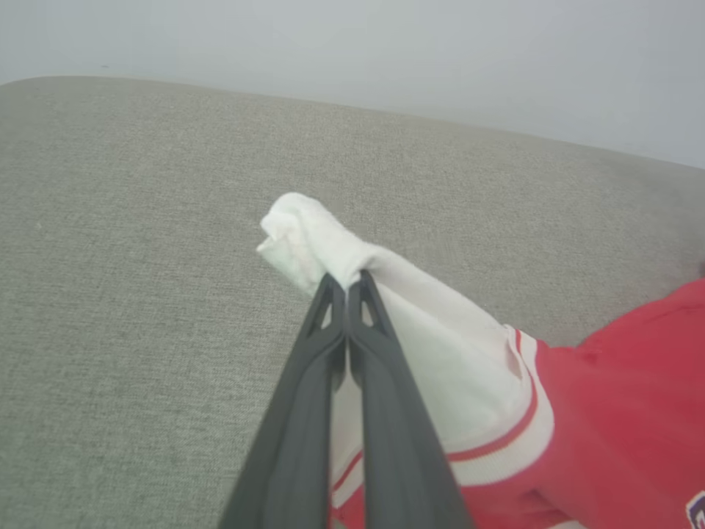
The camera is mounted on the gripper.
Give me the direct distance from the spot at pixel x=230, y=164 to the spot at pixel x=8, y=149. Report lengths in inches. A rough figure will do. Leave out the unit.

7

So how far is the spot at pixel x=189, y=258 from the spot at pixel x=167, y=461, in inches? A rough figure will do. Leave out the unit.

5

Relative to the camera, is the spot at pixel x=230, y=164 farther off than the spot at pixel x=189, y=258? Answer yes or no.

Yes.

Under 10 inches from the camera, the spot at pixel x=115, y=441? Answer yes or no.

Yes.

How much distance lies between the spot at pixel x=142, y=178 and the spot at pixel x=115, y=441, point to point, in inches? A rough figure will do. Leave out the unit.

8

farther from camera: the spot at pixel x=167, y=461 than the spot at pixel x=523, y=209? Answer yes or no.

No.

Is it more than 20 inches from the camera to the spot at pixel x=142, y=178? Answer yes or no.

No.

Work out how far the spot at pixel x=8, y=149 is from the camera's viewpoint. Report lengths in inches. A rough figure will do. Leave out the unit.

11

